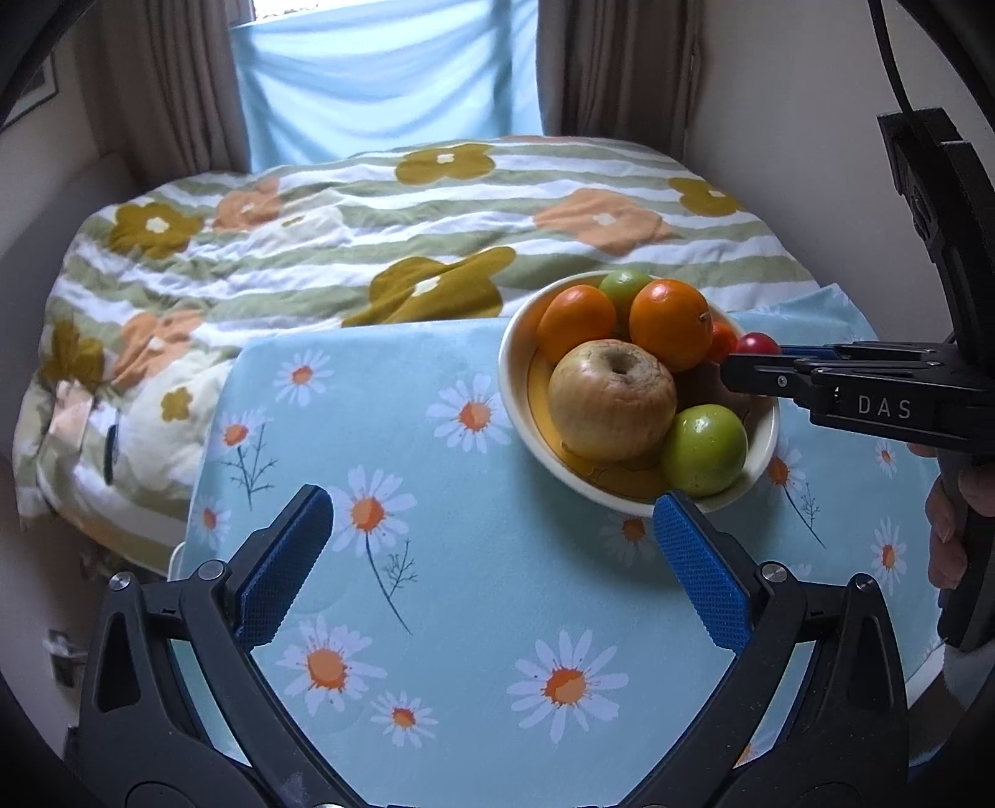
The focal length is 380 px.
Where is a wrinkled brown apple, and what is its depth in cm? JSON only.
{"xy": [613, 399], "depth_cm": 18.2}
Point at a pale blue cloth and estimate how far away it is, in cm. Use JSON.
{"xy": [523, 570], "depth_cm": 19.5}
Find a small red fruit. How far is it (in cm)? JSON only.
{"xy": [758, 343], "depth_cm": 17.3}
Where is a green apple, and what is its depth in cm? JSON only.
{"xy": [706, 444], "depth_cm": 17.6}
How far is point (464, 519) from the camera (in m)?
0.215
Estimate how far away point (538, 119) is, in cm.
124.2
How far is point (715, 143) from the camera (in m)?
0.964
